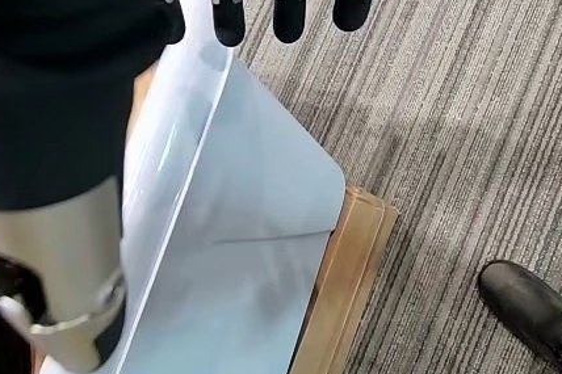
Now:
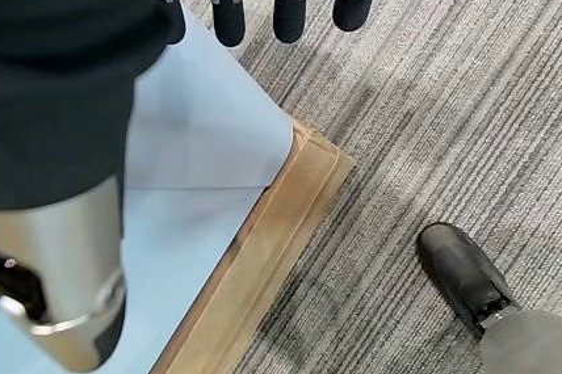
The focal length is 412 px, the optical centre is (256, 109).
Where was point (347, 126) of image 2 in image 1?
[382, 177]
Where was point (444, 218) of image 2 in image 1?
[500, 255]
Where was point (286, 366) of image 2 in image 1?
out of view
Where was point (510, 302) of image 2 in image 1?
out of view
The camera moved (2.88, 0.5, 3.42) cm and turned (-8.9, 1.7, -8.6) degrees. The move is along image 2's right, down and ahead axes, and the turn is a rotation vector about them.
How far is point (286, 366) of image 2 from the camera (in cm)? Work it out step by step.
In image 1: out of view, so can't triangulate
Depth ~ 54.1 cm
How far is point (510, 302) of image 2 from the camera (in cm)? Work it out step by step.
In image 1: out of view, so can't triangulate
Depth ~ 43.3 cm
